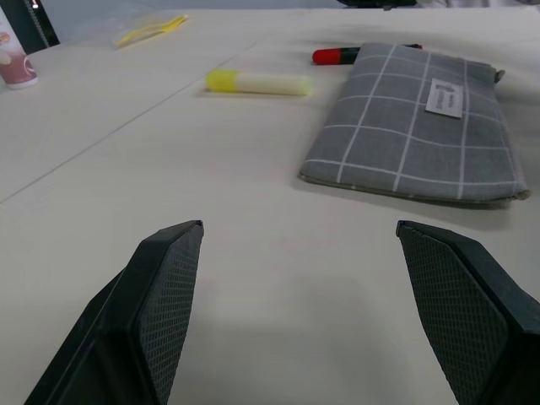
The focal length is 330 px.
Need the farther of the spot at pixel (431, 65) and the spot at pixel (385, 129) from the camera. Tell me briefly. My answer is the spot at pixel (431, 65).
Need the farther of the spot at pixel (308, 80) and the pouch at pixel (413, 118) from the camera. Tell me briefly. My answer is the spot at pixel (308, 80).
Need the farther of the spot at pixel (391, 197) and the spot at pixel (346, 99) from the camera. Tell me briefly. My answer is the spot at pixel (346, 99).
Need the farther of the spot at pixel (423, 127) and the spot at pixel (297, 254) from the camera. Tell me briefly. My answer is the spot at pixel (423, 127).
